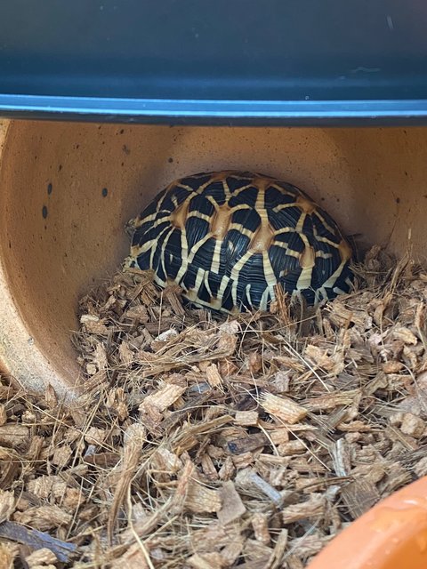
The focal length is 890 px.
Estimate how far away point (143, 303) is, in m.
0.494
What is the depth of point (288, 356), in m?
0.428
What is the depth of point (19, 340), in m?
0.433
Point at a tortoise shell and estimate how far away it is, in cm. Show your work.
Location: (240, 243)
Edge pixels: (130, 223), (350, 257)
Apparent size = sqrt((350 - 130)^2 + (257 - 223)^2) = 223 px
True size ≈ 12.5 cm
Depth = focal length * true size / apparent size = 890 * 12.5 / 223 = 49.9 cm
